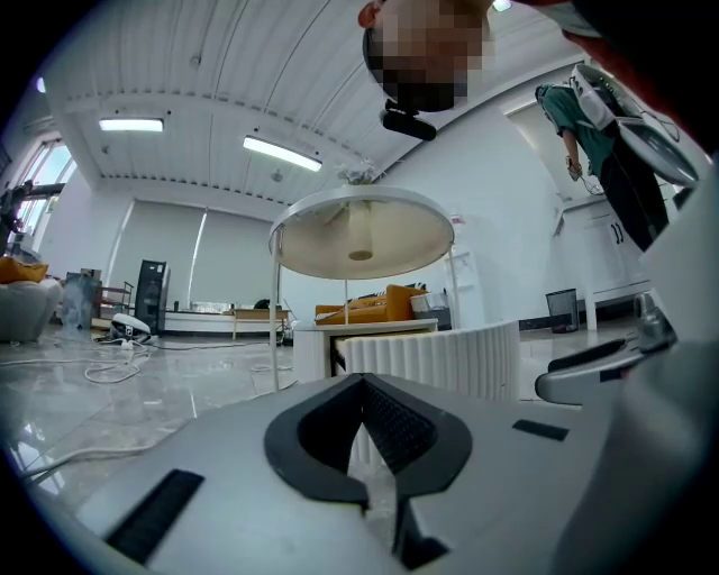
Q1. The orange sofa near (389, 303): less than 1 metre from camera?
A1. no

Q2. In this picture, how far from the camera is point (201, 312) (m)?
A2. 2.432 metres

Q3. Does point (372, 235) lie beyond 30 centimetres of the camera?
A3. yes

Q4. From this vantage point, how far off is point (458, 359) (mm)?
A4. 183 millimetres

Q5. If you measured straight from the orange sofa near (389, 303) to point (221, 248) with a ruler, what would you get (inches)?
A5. 131.5 inches

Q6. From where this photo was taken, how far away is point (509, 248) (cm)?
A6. 128.1 centimetres

